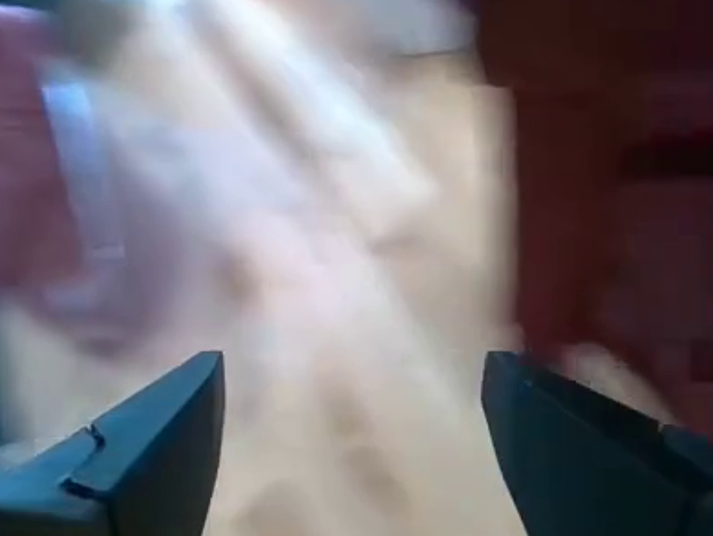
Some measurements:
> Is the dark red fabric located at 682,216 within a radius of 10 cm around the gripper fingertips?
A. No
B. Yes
A
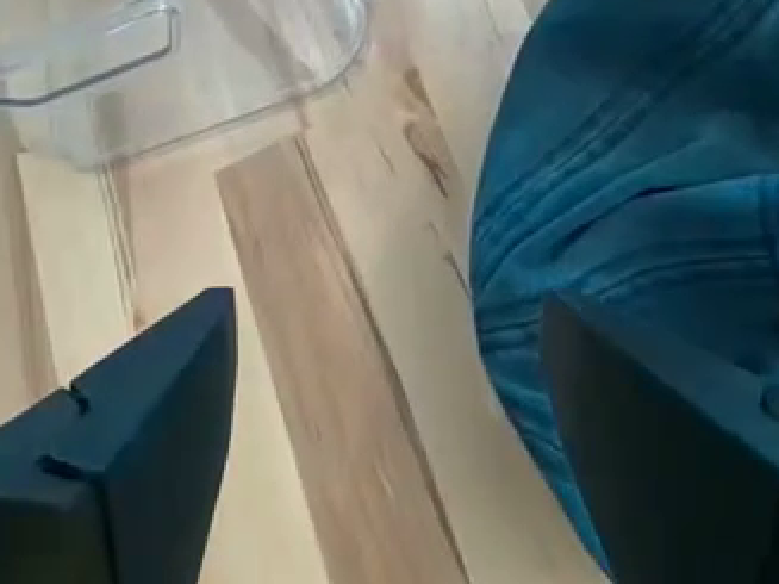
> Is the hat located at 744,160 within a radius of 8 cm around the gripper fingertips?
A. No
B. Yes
A
